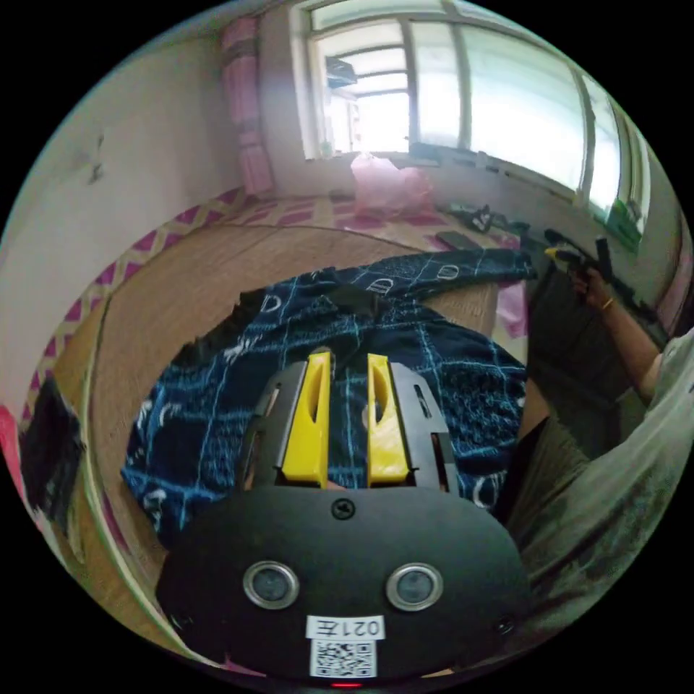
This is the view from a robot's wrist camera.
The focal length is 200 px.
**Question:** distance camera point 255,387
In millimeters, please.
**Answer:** 356

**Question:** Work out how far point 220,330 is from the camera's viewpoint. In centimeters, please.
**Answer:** 45.3

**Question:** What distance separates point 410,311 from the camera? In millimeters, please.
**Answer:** 429

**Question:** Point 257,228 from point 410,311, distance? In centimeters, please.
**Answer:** 115.9

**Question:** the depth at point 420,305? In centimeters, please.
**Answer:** 43.1

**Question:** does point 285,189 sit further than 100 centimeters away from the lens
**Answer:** Yes

